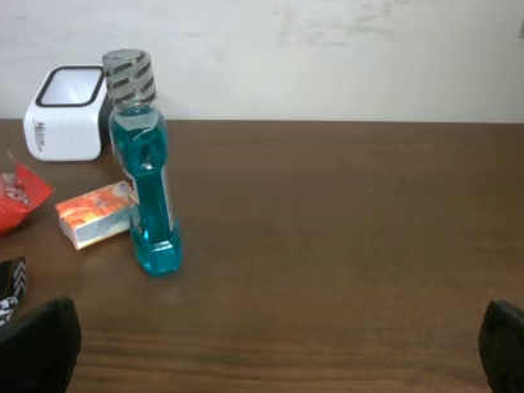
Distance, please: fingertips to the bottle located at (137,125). 22 centimeters away.
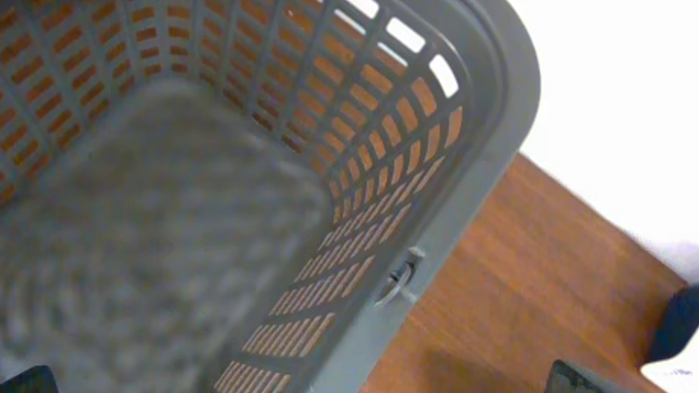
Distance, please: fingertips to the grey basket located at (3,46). 33 centimeters away.
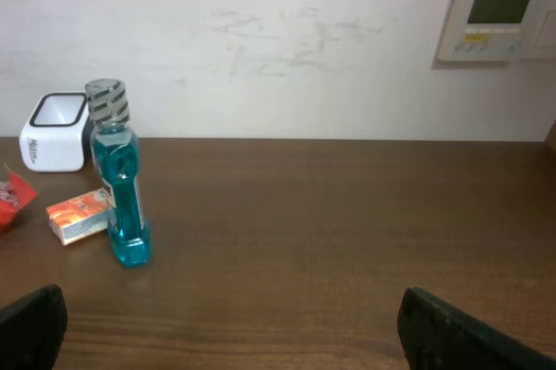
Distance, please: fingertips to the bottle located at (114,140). 22 centimeters away.
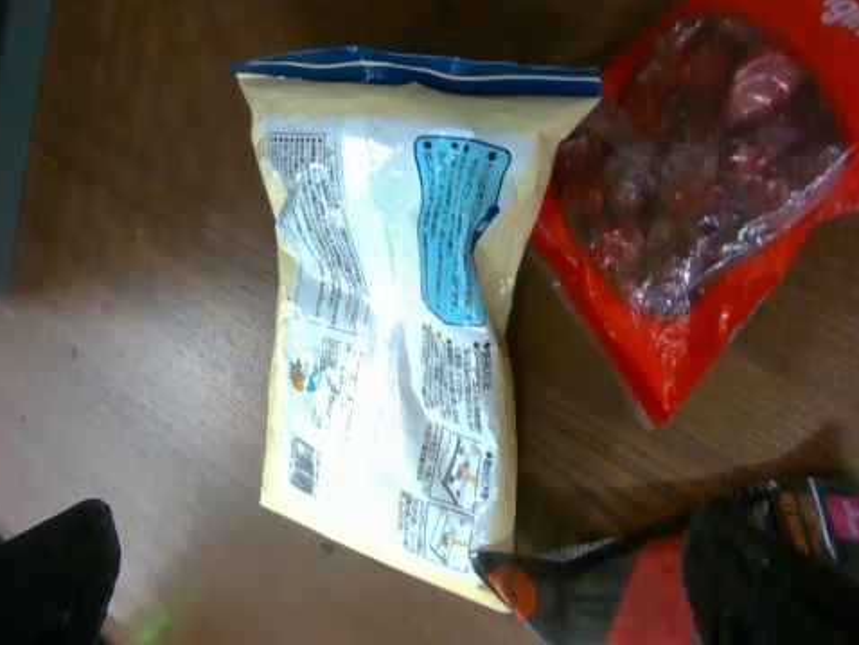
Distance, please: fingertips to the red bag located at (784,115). 14 centimeters away.
